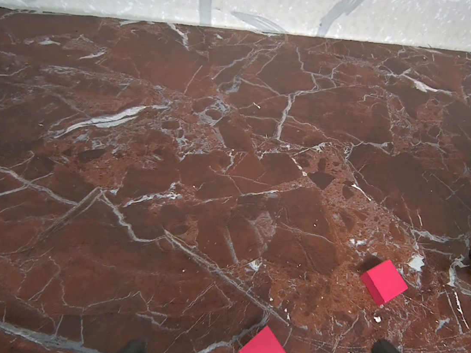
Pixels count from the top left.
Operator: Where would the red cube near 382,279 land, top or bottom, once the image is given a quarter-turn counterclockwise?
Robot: Top.
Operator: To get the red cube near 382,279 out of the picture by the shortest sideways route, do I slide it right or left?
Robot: Right.
